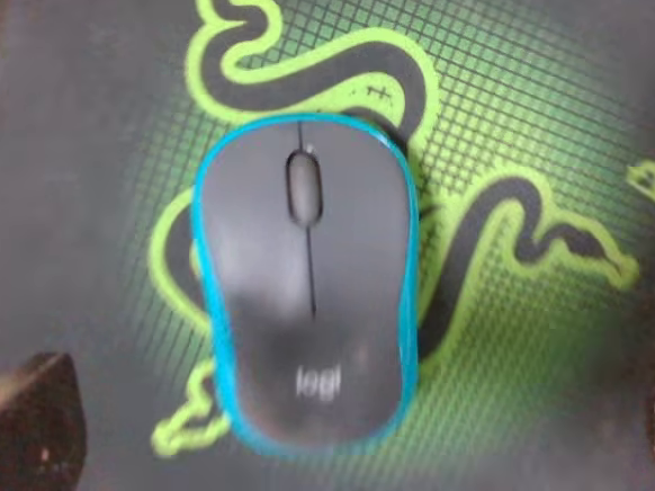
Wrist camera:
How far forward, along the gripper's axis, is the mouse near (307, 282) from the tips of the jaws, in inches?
1.6 in
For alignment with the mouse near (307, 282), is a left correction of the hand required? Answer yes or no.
yes
